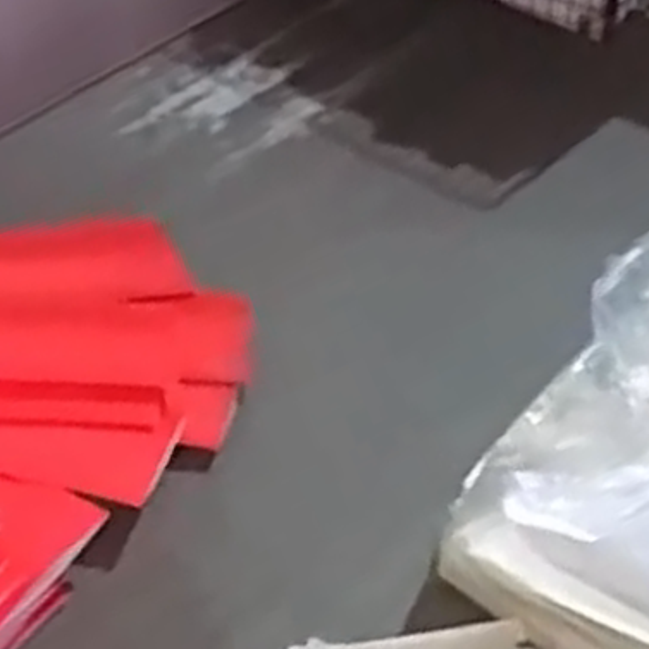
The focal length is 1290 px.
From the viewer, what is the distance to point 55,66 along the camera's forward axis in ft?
2.572

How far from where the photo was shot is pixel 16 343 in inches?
23.80

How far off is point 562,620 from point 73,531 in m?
0.199

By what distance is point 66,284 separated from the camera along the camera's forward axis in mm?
657

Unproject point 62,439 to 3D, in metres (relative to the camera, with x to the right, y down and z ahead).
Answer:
(-0.116, 0.051, 0.568)

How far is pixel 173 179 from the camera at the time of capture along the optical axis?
758 millimetres

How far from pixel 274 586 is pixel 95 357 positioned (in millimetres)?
141

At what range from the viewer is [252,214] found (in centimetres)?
74.2

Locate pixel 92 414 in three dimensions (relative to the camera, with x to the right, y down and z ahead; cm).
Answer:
(-10.5, 4.1, 57.8)

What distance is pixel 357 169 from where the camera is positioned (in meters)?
0.758

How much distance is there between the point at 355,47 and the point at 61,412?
388 millimetres

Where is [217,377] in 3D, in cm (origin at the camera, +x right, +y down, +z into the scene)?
(-5.1, 2.6, 61.7)

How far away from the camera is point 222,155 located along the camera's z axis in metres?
0.774

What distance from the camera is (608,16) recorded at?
74.4 centimetres

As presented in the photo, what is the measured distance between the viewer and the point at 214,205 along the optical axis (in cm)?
74.4
